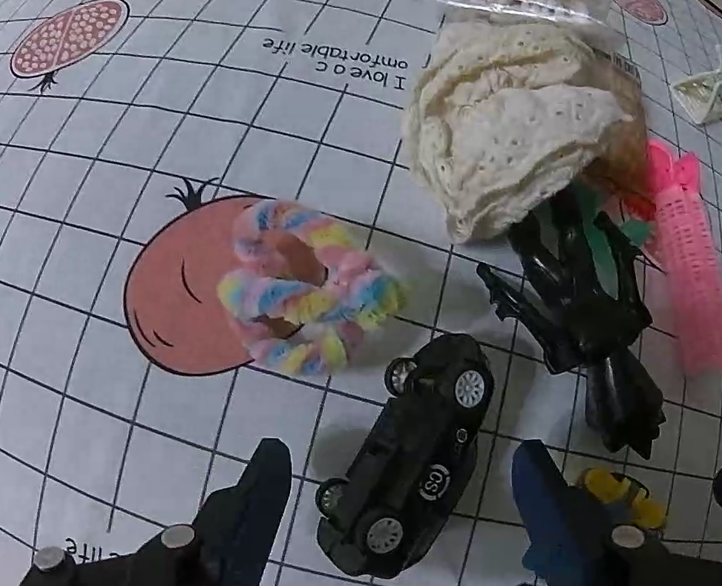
Is the spot at x=307, y=493 nearer to the camera than the spot at x=686, y=160, or the other way round? Answer: The spot at x=307, y=493.
If I'm looking through this camera, how far away is the spot at x=596, y=364? Answer: 134 millimeters.
Depth estimate for the spot at x=416, y=282, please. Answer: 157 millimeters.
Depth of the spot at x=430, y=176 from the viewer? Answer: 166 millimeters.
What depth would a depth sensor at the camera report for the spot at x=567, y=50? Answer: 135 millimeters.
Tell me the distance from the viewpoint to the spot at x=430, y=203. Answer: 167 millimeters.
